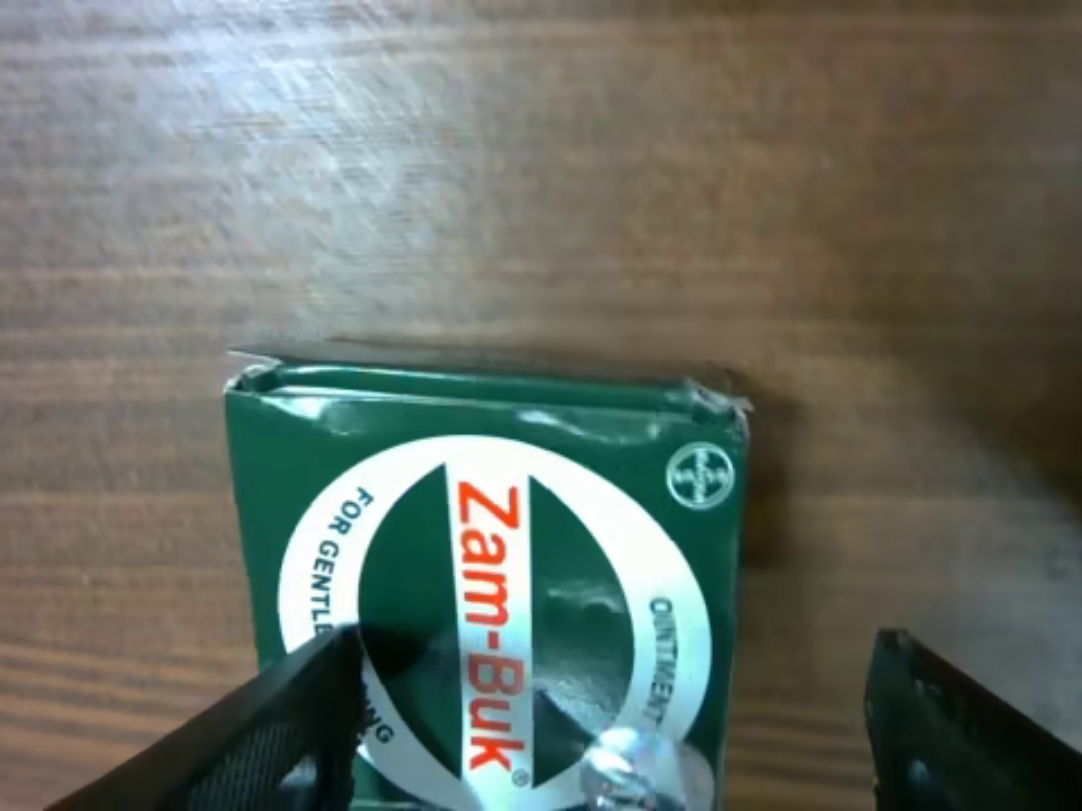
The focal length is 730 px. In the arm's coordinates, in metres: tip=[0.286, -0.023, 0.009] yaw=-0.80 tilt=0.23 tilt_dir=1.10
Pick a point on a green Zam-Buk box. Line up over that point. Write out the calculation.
Green Zam-Buk box: pixel (490, 562)
Going straight down, the gripper lands at: (613, 664)
Offset right in the image: about -0.016 m
Offset up in the image: about 0.015 m
Image right, in the arm's axes = (cos(yaw), sin(yaw)) = (cos(-0.80), sin(-0.80)) = (0.697, -0.717)
Image up, in the arm's axes = (-sin(yaw), cos(yaw)) = (0.717, 0.697)
Move = offset right * image right + offset up * image up = -0.016 * (0.697, -0.717) + 0.015 * (0.717, 0.697) = (0.000, 0.022) m
Target = tip + move = (0.286, -0.023) + (0.000, 0.022) = (0.286, -0.001) m
Length of the move = sqrt(0.000^2 + 0.022^2) = 0.022 m
Lined up to begin with (within 0.02 m)? 0.022 >= 0.02, so no
